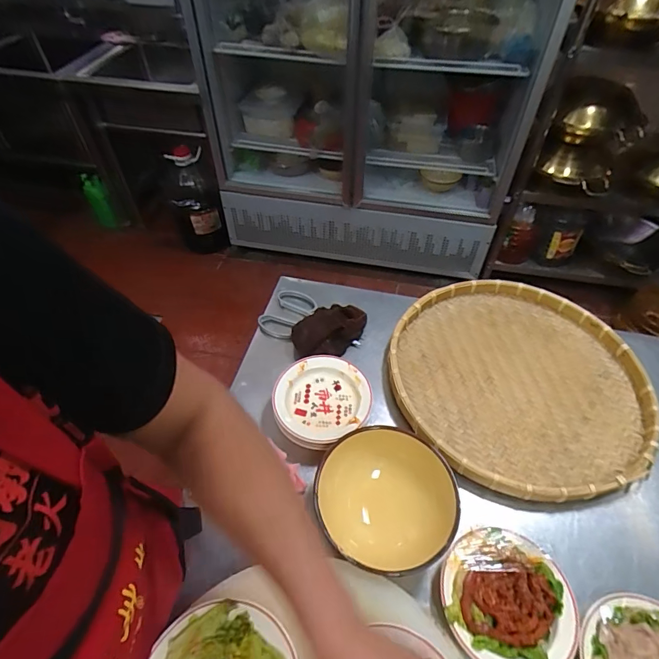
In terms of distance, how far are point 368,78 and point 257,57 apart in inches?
18.38

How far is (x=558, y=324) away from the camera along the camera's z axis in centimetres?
79.9

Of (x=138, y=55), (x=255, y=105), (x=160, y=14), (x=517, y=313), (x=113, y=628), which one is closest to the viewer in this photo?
(x=113, y=628)

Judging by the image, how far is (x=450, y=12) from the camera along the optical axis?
3.987 feet

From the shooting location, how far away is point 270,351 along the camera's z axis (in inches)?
44.92

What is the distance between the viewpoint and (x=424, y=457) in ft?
1.836

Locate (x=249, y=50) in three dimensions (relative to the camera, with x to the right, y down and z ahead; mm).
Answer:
(-209, -729, 1083)

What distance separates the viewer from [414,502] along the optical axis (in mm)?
538

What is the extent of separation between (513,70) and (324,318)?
1103 mm

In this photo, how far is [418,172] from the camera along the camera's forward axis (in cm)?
162.5

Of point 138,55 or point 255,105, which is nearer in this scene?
point 138,55

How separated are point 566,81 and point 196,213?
1.312m

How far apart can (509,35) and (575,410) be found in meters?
1.153

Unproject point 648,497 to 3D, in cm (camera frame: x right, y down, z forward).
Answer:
(46.0, 24.2, 59.6)

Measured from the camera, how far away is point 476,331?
0.810 metres

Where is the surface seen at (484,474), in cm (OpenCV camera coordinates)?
(22.0, 20.5, 58.7)

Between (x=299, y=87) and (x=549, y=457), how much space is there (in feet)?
4.231

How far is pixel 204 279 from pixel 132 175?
49.9cm

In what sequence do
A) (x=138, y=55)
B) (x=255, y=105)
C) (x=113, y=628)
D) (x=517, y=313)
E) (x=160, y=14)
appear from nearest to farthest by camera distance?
(x=113, y=628)
(x=517, y=313)
(x=160, y=14)
(x=138, y=55)
(x=255, y=105)

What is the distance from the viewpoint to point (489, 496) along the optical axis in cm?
60.2

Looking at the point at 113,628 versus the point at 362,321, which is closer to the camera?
the point at 113,628

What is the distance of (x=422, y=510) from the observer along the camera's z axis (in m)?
0.531
